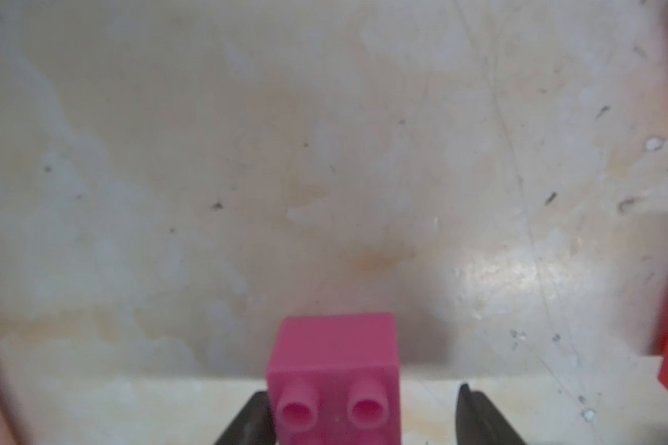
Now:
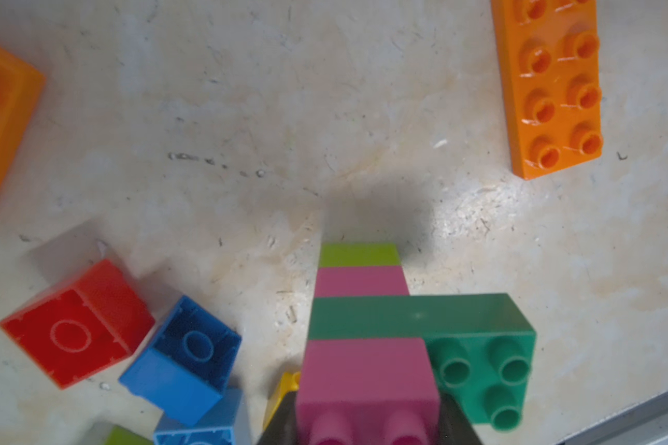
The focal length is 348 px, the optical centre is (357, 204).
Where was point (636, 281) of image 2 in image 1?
out of view
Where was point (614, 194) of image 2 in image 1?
out of view
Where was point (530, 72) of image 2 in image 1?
out of view
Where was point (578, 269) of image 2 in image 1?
out of view
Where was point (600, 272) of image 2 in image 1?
out of view
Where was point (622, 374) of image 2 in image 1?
out of view
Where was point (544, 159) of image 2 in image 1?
out of view
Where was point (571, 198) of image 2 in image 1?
out of view
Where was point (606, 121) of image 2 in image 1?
out of view
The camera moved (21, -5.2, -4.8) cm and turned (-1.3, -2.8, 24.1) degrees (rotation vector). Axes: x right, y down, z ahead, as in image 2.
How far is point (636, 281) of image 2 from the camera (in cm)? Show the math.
Same point in image 1: out of view, so can't triangulate
Estimated depth: about 16.0 cm
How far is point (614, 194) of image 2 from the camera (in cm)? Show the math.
Same point in image 1: out of view, so can't triangulate
Estimated depth: about 14.5 cm
